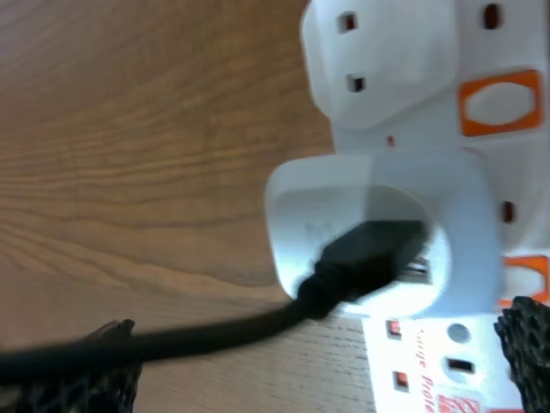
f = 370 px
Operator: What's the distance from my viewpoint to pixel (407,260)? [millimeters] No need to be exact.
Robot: 74 millimeters.
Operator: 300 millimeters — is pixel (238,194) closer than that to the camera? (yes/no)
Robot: Yes.
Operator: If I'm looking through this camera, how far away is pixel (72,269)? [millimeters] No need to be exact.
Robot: 327 millimeters.
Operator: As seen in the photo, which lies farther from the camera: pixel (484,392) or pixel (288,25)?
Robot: Pixel (288,25).
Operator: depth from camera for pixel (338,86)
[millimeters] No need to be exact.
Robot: 119 millimeters.
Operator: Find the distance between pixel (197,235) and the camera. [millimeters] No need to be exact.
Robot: 223 millimeters.
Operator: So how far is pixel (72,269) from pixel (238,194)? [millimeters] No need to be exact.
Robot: 208 millimeters.
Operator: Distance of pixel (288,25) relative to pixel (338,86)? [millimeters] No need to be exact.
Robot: 53 millimeters.
